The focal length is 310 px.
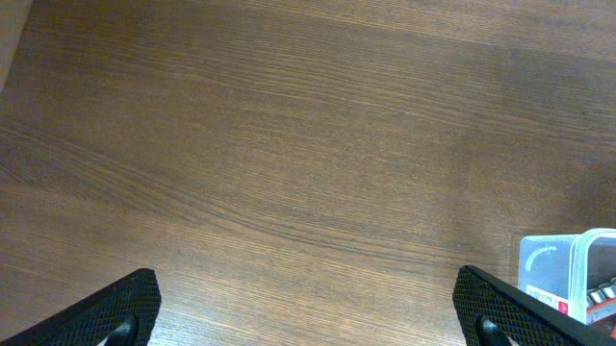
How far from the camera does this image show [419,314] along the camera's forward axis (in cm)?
32.6

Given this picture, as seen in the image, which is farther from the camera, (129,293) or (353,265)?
(353,265)

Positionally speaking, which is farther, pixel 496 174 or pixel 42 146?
pixel 42 146

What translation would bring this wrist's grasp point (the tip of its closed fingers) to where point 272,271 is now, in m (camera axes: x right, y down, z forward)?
(-0.039, 0.074, 0.251)

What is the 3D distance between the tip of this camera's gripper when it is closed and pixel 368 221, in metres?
0.259

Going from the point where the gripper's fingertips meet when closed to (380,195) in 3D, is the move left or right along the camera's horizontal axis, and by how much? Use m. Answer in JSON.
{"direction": "right", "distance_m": 0.081}

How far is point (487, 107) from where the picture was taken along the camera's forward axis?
1.157ft

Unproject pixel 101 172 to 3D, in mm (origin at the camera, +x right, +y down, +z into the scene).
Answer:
(-254, -2, 381)

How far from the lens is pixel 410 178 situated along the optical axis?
1.142 ft

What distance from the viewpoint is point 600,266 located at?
31.8 centimetres

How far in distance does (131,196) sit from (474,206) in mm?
394

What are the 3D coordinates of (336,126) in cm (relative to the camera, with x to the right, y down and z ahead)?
(3.2, -5.5, 36.4)

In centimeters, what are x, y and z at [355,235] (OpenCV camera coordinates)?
(5.2, 6.8, 34.4)

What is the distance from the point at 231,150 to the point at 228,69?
0.103 metres

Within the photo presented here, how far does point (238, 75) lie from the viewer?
0.385m

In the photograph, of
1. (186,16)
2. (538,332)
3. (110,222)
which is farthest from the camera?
(186,16)

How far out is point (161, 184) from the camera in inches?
14.64

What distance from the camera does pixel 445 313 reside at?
12.77 inches

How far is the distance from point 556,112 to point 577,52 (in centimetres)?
7.8

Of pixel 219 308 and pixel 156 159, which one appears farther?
pixel 156 159

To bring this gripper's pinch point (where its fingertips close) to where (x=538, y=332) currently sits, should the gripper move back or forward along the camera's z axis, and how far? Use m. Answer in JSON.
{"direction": "back", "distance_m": 0.033}

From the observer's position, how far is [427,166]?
34.8cm

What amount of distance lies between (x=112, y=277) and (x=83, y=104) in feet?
0.728

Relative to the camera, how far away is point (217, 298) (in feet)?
1.137

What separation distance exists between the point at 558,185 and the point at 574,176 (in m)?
0.020

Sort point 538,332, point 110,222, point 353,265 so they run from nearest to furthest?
point 538,332 < point 353,265 < point 110,222

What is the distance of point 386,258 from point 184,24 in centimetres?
38.2
